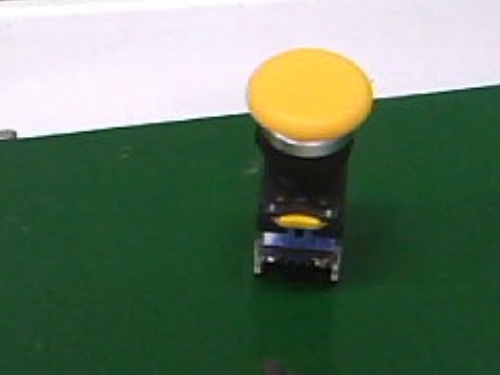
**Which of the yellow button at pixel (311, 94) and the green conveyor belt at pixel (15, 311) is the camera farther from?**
green conveyor belt

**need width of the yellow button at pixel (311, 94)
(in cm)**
3.5

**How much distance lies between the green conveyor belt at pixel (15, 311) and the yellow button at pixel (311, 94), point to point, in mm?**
126

